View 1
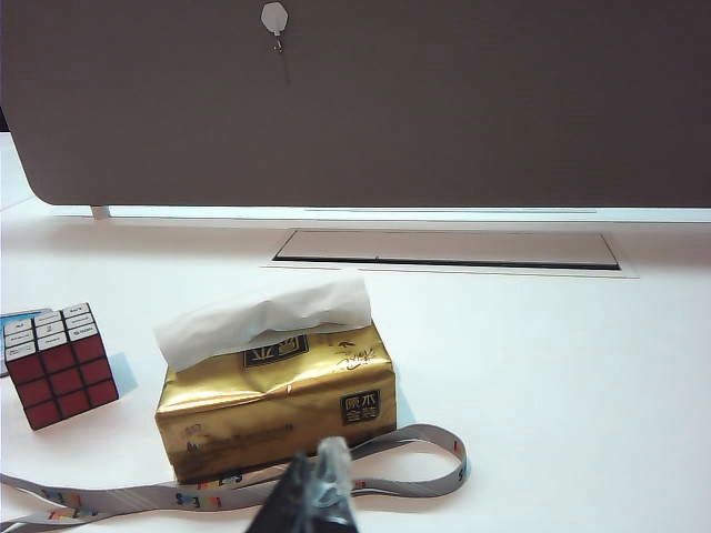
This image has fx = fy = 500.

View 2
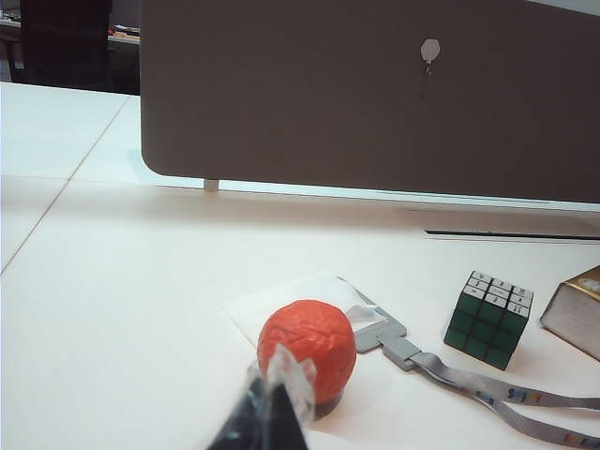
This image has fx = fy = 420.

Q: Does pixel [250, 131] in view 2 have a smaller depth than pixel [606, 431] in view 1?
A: No.
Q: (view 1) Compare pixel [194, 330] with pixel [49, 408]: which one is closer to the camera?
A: Pixel [194, 330].
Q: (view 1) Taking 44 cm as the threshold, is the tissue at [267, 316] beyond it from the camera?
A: No.
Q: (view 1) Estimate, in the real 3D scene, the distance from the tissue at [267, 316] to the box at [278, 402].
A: 5.3 cm.
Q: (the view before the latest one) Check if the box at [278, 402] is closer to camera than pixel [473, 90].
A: Yes.
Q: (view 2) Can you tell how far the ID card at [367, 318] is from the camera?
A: 41.5 cm.
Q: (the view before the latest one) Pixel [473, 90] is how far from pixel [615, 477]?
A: 42.8 cm.
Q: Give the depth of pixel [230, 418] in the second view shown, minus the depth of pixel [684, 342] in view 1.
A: -10.6 cm.
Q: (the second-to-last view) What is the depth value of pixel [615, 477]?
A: 28.6 cm.
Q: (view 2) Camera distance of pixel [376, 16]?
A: 60.2 cm.
